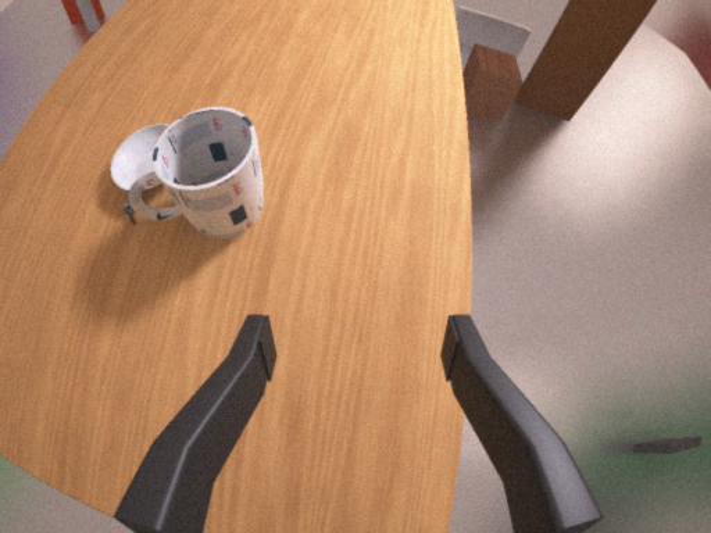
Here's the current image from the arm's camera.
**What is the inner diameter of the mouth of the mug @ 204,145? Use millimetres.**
71

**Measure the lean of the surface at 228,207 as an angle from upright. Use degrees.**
2

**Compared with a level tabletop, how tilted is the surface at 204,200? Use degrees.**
89

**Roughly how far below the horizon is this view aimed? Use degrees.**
68

